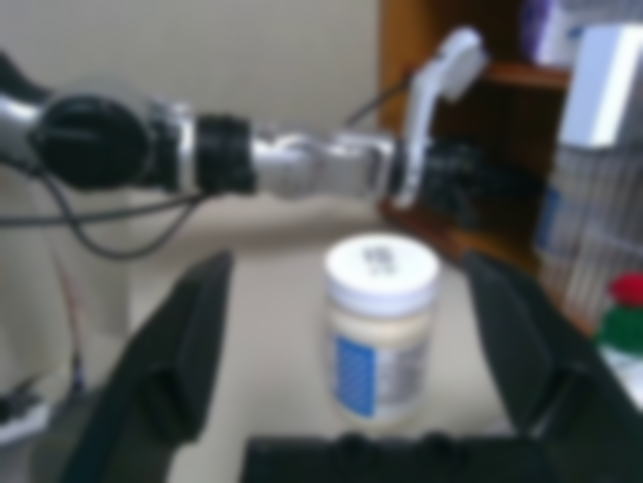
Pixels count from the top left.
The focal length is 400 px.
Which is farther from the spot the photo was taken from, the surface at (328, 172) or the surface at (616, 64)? surface at (328, 172)
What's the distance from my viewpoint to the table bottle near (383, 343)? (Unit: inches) 7.4
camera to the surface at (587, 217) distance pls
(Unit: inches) 9.3
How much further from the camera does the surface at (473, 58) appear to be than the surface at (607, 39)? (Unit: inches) 3.2
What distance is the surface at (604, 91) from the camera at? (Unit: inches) 7.7
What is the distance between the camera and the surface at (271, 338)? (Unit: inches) 11.4
